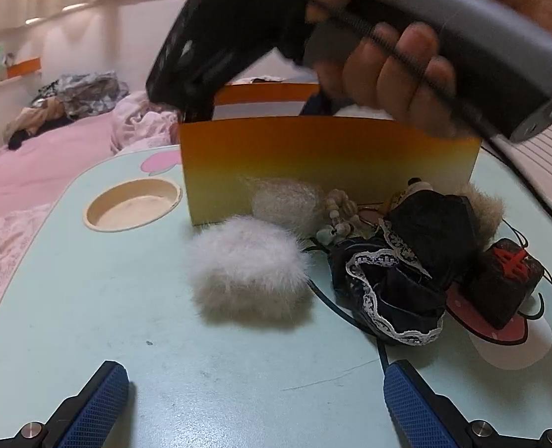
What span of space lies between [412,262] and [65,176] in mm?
764

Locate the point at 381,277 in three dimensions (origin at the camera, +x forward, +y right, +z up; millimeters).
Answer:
(124, 45, -22)

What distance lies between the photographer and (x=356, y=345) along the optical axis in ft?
0.40

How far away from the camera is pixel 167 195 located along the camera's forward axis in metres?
0.23

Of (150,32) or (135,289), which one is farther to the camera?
(150,32)

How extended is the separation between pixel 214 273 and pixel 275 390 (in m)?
0.05

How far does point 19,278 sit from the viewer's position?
0.14m

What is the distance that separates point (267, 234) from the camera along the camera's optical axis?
139 millimetres

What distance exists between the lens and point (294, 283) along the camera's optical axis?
12.3 cm

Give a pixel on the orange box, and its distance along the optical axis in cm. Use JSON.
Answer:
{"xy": [329, 167], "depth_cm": 18.7}

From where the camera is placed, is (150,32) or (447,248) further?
(150,32)

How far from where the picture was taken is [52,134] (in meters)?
0.96

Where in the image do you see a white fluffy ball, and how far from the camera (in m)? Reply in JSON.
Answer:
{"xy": [249, 269], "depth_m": 0.119}

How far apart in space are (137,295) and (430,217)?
147 millimetres

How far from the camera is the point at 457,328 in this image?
130 millimetres

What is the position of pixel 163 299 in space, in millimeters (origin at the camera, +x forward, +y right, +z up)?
(138, -55, -36)

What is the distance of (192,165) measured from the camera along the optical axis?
166mm

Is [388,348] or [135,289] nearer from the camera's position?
[388,348]

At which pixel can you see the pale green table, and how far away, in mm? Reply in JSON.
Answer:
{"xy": [167, 435], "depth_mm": 83}

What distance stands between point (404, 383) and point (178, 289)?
11.2cm
